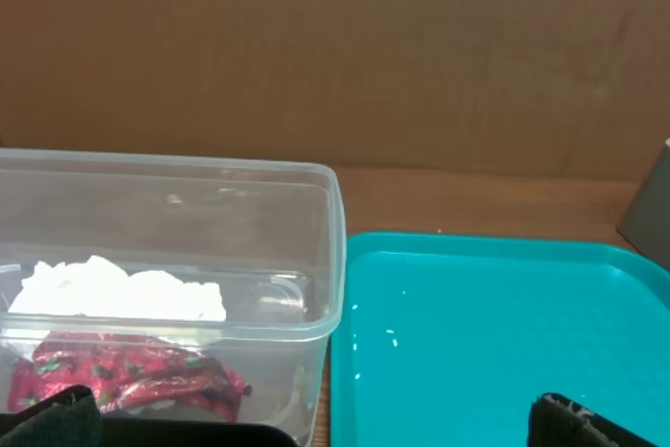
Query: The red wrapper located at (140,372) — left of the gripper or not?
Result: yes
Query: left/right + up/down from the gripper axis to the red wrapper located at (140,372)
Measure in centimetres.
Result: 9.4 centimetres left; 9.3 centimetres down
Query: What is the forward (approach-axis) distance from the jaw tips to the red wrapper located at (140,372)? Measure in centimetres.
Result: 11.8 centimetres
